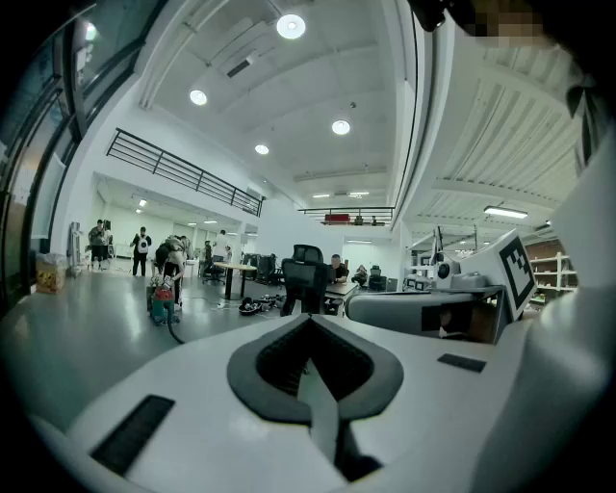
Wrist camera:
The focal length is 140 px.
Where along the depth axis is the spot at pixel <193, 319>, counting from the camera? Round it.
Roughly 169 cm.
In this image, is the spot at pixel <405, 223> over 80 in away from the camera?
yes
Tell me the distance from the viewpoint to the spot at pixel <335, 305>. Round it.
That's 144 cm.
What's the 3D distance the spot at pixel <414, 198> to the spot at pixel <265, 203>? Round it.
approx 603 cm
